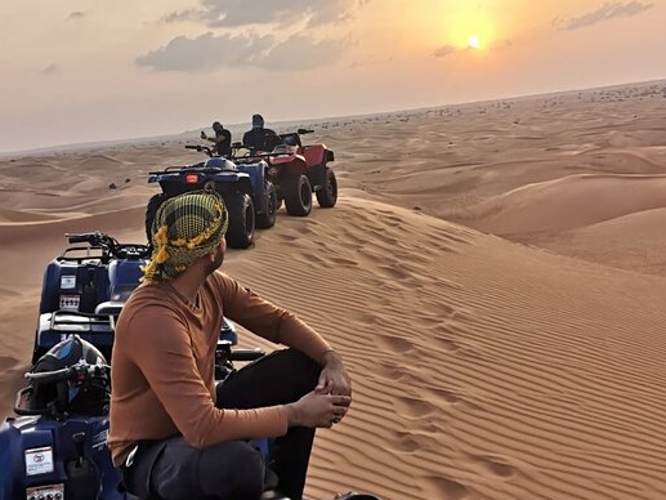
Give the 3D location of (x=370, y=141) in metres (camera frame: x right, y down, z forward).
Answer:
(2.72, -7.93, 58.75)

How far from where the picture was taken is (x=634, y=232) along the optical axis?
53.0ft

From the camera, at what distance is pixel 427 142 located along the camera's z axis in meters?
51.4

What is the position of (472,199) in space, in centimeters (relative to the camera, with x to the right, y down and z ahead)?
(411, -151, 2381)

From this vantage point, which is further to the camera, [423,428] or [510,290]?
[510,290]

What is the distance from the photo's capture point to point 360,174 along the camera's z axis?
33651 millimetres

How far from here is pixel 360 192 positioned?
2437 centimetres

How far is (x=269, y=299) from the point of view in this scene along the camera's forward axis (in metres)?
8.74

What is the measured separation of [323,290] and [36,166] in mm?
45546

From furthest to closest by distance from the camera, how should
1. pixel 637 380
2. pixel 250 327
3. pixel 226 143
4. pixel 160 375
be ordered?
pixel 226 143 → pixel 637 380 → pixel 250 327 → pixel 160 375

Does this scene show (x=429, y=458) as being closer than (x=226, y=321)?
No

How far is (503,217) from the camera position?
1998 centimetres

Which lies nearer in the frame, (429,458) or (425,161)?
(429,458)

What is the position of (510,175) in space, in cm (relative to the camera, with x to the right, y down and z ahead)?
(603, -251, 2728)

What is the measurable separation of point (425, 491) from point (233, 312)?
223 cm

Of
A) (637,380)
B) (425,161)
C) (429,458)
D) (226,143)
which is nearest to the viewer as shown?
(429,458)

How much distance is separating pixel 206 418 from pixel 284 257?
26.0ft

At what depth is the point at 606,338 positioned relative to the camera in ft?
26.7

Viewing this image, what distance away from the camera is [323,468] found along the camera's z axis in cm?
505

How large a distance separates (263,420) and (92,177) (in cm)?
4163

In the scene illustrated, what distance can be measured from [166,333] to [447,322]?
611 cm

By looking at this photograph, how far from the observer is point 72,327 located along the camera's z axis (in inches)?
170

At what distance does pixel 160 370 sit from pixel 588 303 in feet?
26.1
